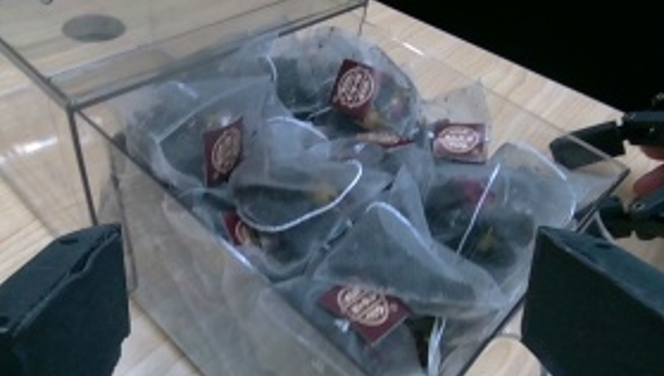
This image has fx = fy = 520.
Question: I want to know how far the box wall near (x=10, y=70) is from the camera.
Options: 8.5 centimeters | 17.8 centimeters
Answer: 17.8 centimeters

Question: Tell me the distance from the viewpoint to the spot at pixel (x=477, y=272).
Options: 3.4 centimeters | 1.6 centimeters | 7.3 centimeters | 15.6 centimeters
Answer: 15.6 centimeters

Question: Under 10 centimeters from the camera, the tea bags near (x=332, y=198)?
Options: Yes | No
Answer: No

